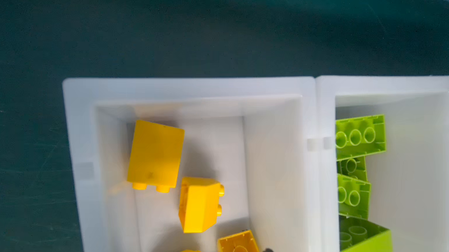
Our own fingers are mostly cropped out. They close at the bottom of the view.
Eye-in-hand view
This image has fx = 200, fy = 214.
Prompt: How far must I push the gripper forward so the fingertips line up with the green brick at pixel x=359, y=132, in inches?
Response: Roughly 3.3 inches.

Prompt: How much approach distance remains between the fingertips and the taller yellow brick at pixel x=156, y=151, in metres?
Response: Roughly 0.050 metres.

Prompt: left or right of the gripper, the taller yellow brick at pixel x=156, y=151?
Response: Left.

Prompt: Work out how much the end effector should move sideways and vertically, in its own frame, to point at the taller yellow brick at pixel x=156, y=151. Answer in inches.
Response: Left 1.6 inches, then up 0.9 inches.

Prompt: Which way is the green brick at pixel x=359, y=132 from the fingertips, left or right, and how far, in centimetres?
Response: Right 11.9 centimetres.

